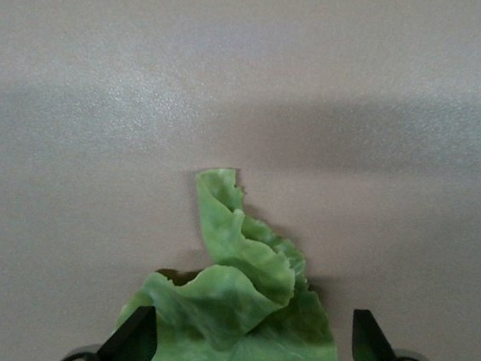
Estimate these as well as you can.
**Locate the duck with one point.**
no duck visible

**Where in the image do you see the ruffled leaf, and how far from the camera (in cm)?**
<243, 334>, 15.9 cm

